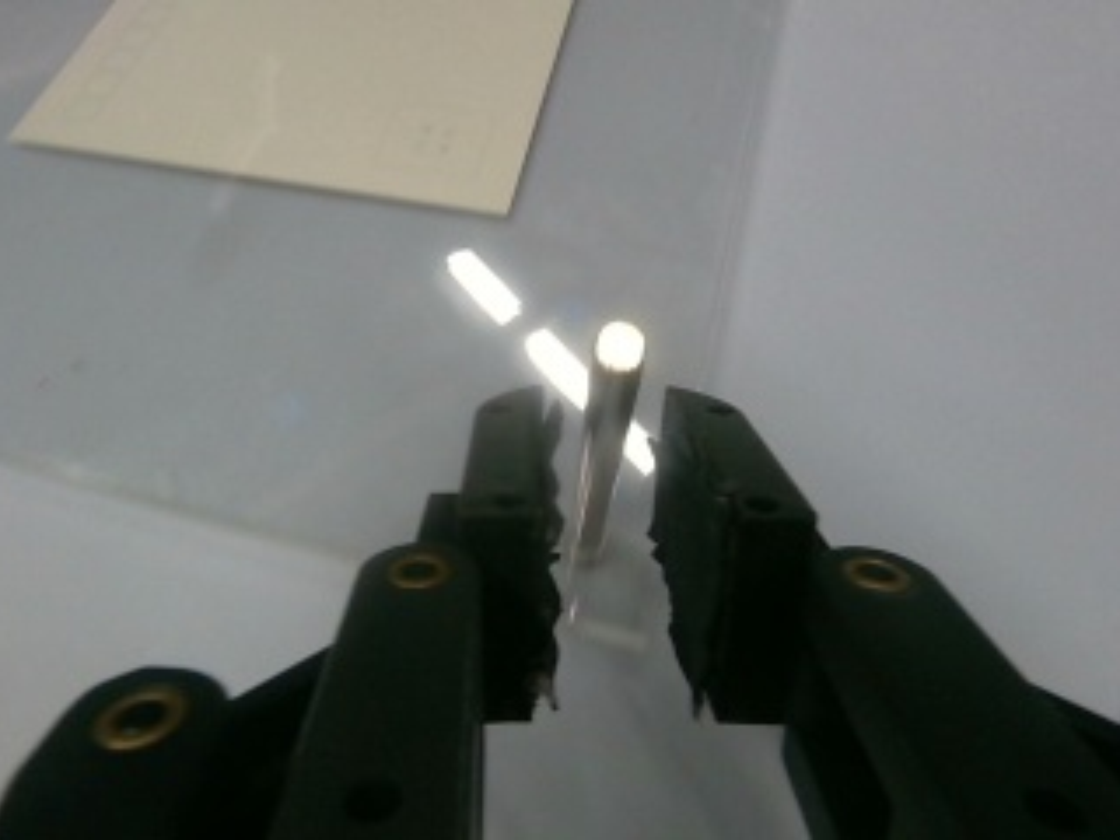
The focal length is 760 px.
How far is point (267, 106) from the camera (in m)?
0.207
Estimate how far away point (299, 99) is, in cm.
20.9
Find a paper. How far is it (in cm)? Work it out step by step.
Position in the image: (365, 96)
Edge pixels: (36, 106), (537, 106)
Size in pixels = 537 - 36 = 501 px
Actual size: about 13.9 cm
Depth = focal length * actual size / size in pixels = 760 * 13.9 / 501 = 21.1 cm
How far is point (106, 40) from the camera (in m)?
0.222
